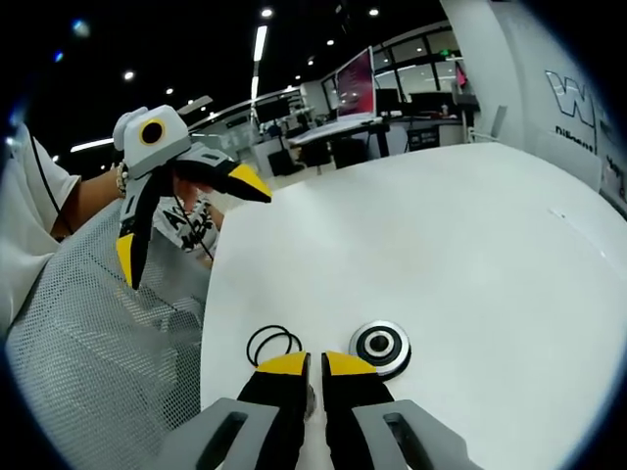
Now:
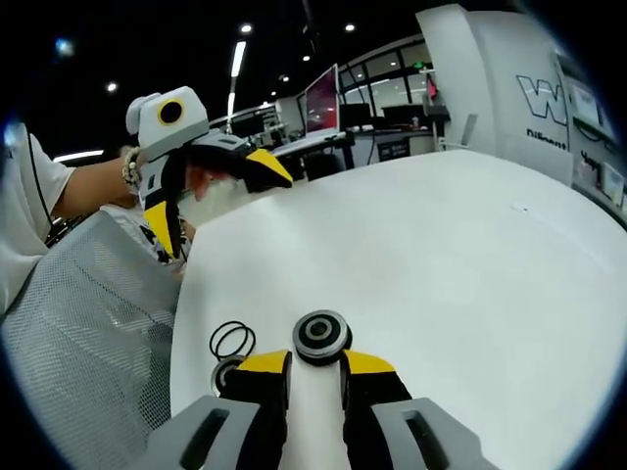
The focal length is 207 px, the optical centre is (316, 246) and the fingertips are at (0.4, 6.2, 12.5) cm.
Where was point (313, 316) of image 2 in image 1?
[372, 328]
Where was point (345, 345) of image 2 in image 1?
[406, 361]
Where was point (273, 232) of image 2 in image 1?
[307, 223]
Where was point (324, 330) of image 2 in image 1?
[386, 345]
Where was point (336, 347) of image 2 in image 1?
[397, 364]
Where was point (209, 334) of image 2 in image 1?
[245, 339]
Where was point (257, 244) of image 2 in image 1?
[290, 236]
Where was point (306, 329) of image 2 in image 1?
[365, 342]
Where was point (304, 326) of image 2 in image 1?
[362, 338]
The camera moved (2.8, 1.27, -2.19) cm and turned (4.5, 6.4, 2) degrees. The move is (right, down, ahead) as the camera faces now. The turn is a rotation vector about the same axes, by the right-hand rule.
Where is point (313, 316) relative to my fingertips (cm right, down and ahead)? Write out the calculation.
Same point in image 1: (372, 328)
Lens distortion: too large to triangulate
Estimated depth ≈ 15.4 cm
Right of the camera ≈ -0.2 cm
Down from the camera ≈ 5.4 cm
Offset = (right, down, depth) − fingertips = (-0.2, 5.4, 15.4) − (0.4, 6.2, 12.5) = (-0.6, -0.8, 2.9) cm
Between the fingers? no
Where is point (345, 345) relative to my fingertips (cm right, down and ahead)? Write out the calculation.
Same point in image 1: (406, 361)
Lens distortion: too large to triangulate
Estimated depth ≈ 13.3 cm
Right of the camera ≈ 2.0 cm
Down from the camera ≈ 6.9 cm
Offset = (right, down, depth) − fingertips = (2.0, 6.9, 13.3) − (0.4, 6.2, 12.5) = (1.6, 0.7, 0.8) cm
Between the fingers? maybe
